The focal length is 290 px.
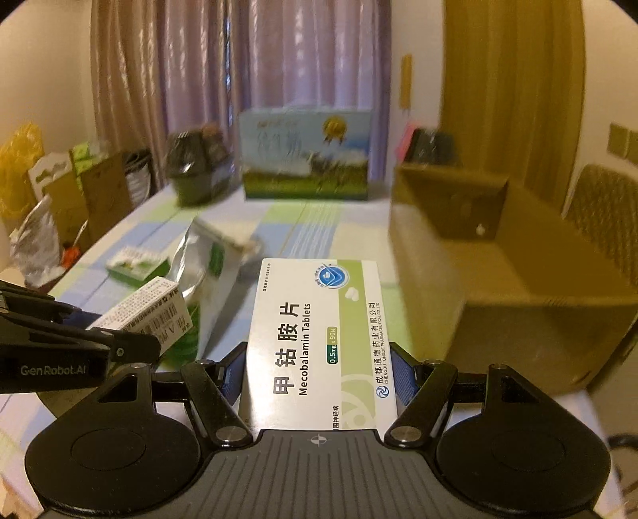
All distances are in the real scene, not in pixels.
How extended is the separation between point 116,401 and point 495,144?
35.29 inches

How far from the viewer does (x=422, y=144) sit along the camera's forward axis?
0.514 m

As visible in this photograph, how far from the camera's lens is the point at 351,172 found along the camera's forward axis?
58.8 centimetres

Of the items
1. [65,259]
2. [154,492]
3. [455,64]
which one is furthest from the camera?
[65,259]

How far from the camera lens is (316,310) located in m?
0.139

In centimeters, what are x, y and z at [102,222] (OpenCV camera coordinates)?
(-94.8, -24.0, 106.0)

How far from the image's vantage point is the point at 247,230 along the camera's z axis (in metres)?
0.533

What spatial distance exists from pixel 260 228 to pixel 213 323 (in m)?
0.264

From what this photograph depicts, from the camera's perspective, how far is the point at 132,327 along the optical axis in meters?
0.158

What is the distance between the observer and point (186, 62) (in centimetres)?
118.6

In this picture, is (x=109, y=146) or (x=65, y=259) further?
(x=109, y=146)

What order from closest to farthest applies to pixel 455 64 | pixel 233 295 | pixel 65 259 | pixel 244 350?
pixel 244 350 → pixel 233 295 → pixel 455 64 → pixel 65 259

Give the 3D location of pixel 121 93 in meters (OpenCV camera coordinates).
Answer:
(-1.206, -1.128, 1.287)

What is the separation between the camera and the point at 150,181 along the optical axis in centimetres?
148.0

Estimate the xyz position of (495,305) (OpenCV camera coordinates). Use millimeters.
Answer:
(111, 18, 162)

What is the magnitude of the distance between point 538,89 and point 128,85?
199.4cm

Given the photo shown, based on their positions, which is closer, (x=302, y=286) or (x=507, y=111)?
(x=302, y=286)

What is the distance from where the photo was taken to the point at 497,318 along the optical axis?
168 millimetres

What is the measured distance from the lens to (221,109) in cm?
132.9

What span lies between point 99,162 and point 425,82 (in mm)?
1435

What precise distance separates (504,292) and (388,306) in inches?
7.24

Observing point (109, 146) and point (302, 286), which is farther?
point (109, 146)

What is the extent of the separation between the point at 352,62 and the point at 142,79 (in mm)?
1170
